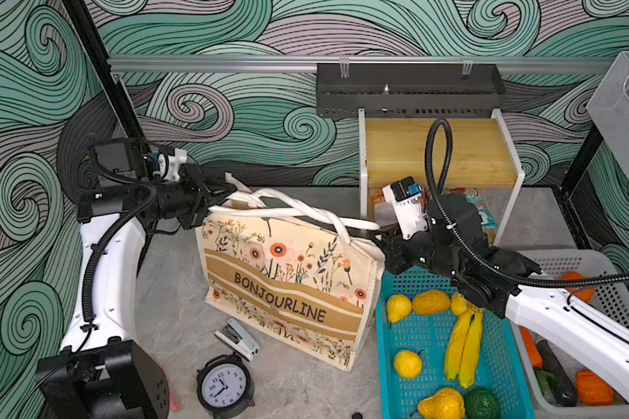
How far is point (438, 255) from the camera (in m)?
0.626
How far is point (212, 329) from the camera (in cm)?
95.4
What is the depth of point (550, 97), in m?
1.057
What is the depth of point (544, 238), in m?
1.133
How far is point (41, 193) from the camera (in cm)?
79.8
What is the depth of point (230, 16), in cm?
90.5
